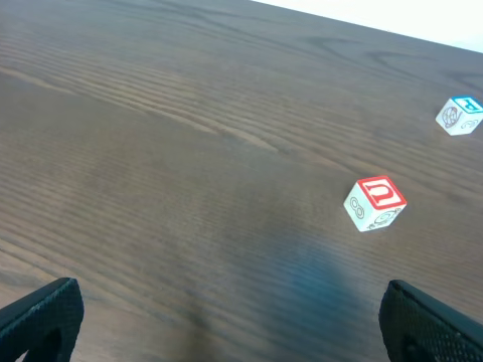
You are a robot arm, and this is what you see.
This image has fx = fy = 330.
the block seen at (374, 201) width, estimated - 4.1 centimeters
